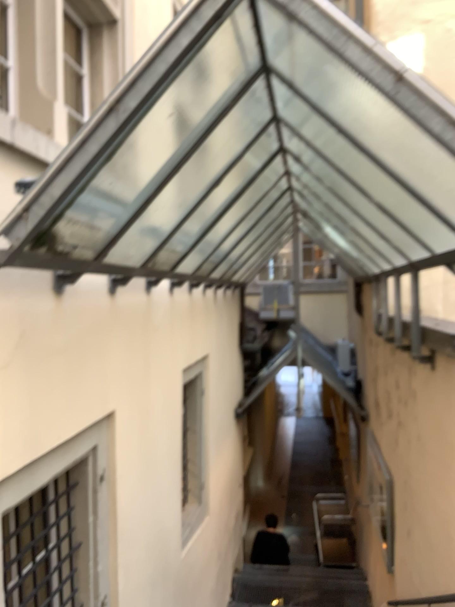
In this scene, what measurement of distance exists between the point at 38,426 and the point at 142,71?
4.58 feet

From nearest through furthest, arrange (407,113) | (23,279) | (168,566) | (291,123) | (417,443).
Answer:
(407,113) < (23,279) < (291,123) < (417,443) < (168,566)

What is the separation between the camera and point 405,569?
13.2ft

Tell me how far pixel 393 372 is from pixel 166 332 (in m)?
1.96

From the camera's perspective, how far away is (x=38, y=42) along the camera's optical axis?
2.33 m

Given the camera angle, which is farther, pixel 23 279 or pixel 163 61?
pixel 23 279

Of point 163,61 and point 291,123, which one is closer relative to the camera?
point 163,61

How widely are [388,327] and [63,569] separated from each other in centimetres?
299

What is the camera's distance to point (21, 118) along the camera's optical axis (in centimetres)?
232

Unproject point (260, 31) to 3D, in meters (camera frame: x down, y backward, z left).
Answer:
(-0.93, -1.75, -0.11)

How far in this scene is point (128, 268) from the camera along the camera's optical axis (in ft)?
8.72

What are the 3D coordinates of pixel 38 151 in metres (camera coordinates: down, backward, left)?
(-0.56, -1.93, 0.72)

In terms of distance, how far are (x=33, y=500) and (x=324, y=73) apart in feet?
6.76

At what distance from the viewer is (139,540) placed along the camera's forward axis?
10.7 ft

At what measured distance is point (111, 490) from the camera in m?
2.87

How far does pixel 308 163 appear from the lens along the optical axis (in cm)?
284

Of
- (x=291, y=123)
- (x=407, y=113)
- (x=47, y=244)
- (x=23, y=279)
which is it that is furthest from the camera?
(x=291, y=123)

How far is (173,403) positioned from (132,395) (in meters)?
0.96

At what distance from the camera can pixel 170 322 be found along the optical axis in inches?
158

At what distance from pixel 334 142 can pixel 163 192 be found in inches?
31.0

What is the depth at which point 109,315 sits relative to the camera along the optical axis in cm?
278

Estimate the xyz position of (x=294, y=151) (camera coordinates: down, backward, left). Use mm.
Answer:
(-850, -2906, -371)

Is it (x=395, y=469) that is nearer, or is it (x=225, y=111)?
(x=225, y=111)
